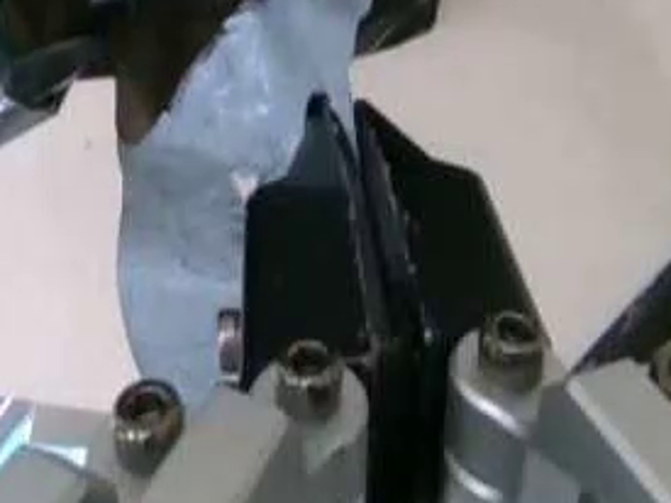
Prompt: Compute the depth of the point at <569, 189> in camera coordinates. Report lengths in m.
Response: ~0.566 metres

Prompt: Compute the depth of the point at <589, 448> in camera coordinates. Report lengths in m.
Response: ~0.077 metres

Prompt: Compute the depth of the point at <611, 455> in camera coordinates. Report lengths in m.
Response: ~0.074 metres

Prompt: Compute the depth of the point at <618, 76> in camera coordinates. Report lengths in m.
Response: ~0.500 metres

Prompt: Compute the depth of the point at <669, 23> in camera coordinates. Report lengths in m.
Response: ~0.473 metres

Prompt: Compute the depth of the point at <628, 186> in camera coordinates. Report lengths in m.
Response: ~0.571 metres

